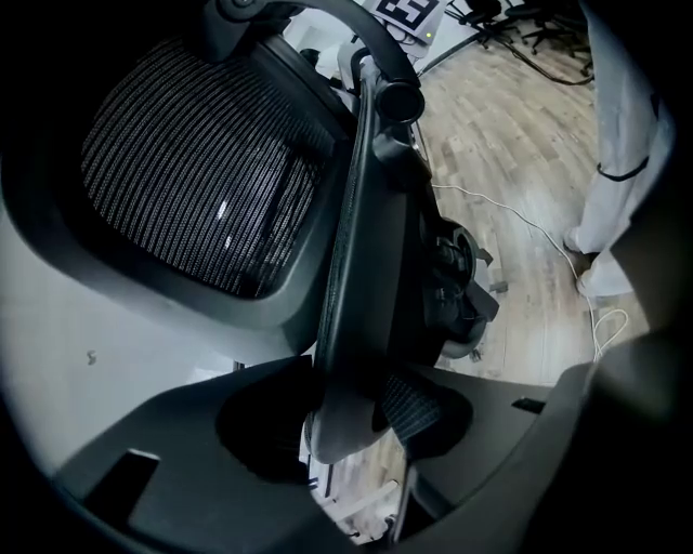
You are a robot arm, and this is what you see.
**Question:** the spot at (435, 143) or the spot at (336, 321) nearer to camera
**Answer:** The spot at (336, 321) sits closer.

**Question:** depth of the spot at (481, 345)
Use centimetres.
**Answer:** It's about 69.3 centimeters away.

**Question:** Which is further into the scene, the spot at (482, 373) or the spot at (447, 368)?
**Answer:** The spot at (447, 368) is the farther one.

